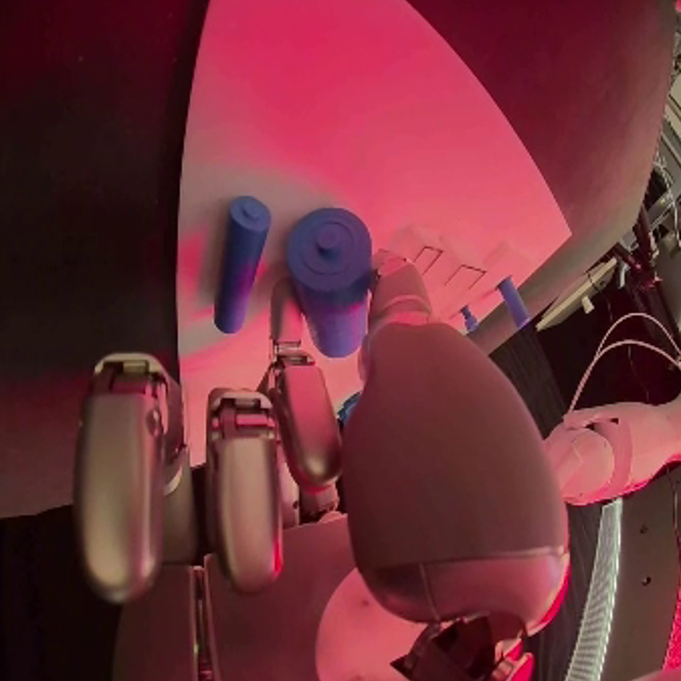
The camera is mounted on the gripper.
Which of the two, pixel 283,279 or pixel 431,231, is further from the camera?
pixel 431,231

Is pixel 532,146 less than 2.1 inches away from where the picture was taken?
Nope.

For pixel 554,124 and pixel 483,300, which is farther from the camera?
pixel 483,300

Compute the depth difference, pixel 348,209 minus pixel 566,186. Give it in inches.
-2.2

